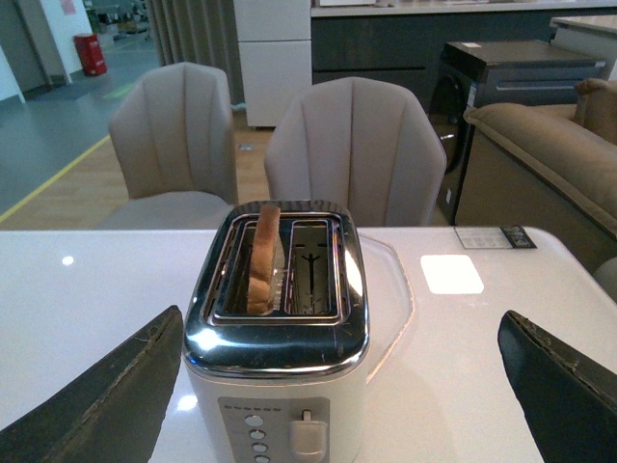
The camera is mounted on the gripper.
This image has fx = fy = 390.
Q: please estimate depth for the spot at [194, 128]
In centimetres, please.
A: 139.8 cm
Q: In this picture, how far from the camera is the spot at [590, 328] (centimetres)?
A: 55.1 cm
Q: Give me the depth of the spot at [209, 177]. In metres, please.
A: 1.462 m
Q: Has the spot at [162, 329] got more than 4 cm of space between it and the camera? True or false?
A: True
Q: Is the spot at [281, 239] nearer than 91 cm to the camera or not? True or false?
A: True
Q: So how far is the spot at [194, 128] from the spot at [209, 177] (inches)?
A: 7.2 in
